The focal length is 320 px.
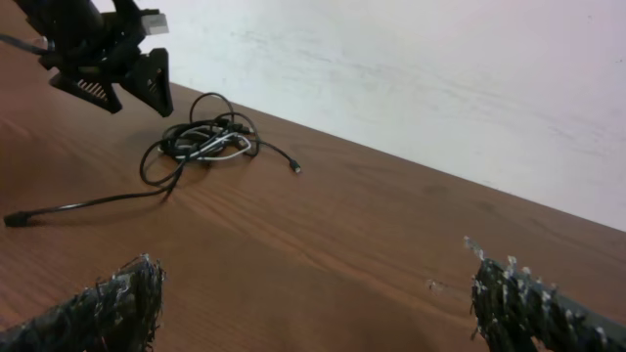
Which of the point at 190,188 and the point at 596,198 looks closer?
the point at 190,188

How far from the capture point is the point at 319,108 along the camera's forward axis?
0.636 meters

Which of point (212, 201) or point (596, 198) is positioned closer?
point (212, 201)

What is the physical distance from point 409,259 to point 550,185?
0.352m

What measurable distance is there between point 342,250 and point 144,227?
0.715 feet

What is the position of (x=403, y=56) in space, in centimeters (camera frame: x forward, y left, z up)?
(54.2, -16.0, 20.2)

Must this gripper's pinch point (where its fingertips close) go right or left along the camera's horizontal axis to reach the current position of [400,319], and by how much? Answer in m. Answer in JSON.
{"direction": "right", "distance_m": 0.085}

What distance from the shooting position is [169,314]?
0.259 metres

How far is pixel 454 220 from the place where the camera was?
46.1 cm

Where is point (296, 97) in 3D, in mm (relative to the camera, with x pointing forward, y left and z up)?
(645, 27, 156)

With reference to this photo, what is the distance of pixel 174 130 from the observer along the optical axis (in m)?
0.500

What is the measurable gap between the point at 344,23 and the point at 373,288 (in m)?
0.446

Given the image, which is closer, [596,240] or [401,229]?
[401,229]

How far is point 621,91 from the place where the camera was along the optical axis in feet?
1.501

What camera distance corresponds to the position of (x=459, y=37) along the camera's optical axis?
50.2cm

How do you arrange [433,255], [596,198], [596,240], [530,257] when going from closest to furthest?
1. [433,255]
2. [530,257]
3. [596,240]
4. [596,198]

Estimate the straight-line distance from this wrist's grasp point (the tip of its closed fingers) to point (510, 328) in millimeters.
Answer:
51

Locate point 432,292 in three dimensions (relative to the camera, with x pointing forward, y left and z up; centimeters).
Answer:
(33.3, -13.0, -12.5)

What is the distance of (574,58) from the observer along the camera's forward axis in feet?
1.513

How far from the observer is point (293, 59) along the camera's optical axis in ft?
2.015

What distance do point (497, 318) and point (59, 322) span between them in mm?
99

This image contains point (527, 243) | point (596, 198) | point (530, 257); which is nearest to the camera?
point (530, 257)

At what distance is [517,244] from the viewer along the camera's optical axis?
17.23 inches

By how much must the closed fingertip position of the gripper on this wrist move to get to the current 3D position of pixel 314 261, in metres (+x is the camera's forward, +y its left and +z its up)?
(0.246, -0.005, -0.059)

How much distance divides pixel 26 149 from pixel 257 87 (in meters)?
0.394

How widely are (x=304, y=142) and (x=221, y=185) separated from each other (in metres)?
0.214

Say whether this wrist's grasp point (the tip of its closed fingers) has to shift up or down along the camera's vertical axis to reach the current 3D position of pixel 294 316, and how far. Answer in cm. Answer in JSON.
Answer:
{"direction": "down", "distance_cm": 9.1}
